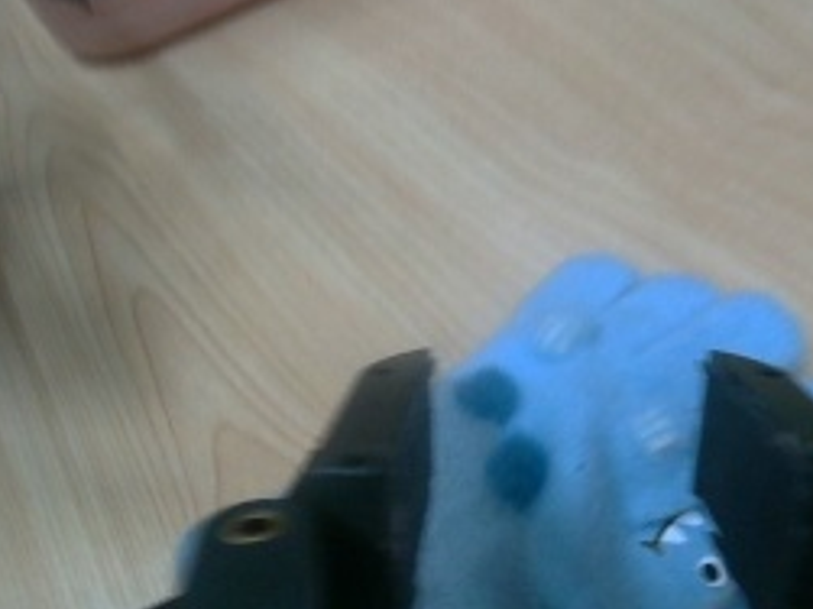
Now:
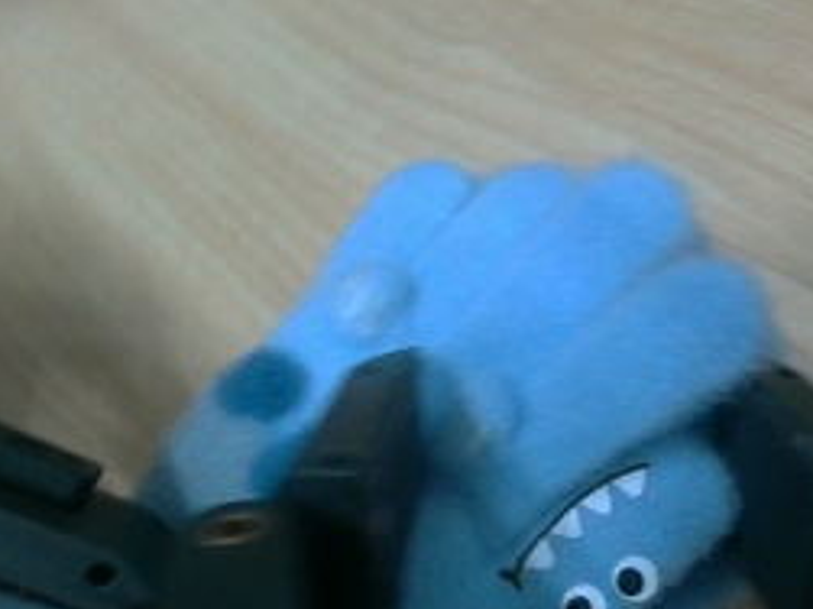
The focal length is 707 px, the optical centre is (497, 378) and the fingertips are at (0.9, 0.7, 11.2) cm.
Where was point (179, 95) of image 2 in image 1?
[358, 168]
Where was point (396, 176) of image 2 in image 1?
[573, 259]
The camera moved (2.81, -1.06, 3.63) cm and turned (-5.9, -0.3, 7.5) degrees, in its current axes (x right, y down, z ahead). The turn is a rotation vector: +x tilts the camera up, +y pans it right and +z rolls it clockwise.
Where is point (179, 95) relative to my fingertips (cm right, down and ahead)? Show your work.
In image 1: (358, 168)
Lens distortion: small
With the camera's turn undone = (358, 168) rotated by (5.9, 0.3, -7.5) degrees = (325, 107)
Disparity in x = 325 - 179 = 146 px
Pixels from centre = 325 - 497 = -172 px
Depth = (focal length * move right - pixels from centre * move ahead) / disparity = (707 * 2.81 - (-172) * 3.63) / 146 = (1986.67 - (-624.36)) / 146 = 2611.03 / 146 = 17.9 cm
Right of the camera = (x - centre x) * depth / focal length = (179 - 497) * 17.9 / 707 = -8.1 cm
Down from the camera = (y - centre y) * depth / focal length = (95 - 378) * 17.9 / 707 = -7.2 cm
Offset = (right, down, depth) - fingertips = (-8.1, -7.2, 17.9) - (0.9, 0.7, 11.2) = (-9.0, -7.9, 6.7) cm
If I closed now, would that point be between the fingertips? no
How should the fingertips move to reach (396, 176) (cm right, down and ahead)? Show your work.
In image 1: (573, 259)
Lens distortion: small
With the camera's turn undone = (573, 259) rotated by (5.9, 0.3, -7.5) degrees = (557, 173)
Disparity in x = 557 - 396 = 161 px
Pixels from centre = 557 - 497 = 60 px
Depth = (focal length * move right - pixels from centre * move ahead) / disparity = (707 * 2.81 - 60 * 3.63) / 161 = (1986.67 - 217.8) / 161 = 1768.87 / 161 = 11.0 cm
Right of the camera = (x - centre x) * depth / focal length = (396 - 497) * 11.0 / 707 = -1.6 cm
Down from the camera = (y - centre y) * depth / focal length = (176 - 378) * 11.0 / 707 = -3.1 cm
Offset = (right, down, depth) - fingertips = (-1.6, -3.1, 11.0) - (0.9, 0.7, 11.2) = (-2.5, -3.8, -0.2) cm
If I closed now, would that point be between the fingertips? no
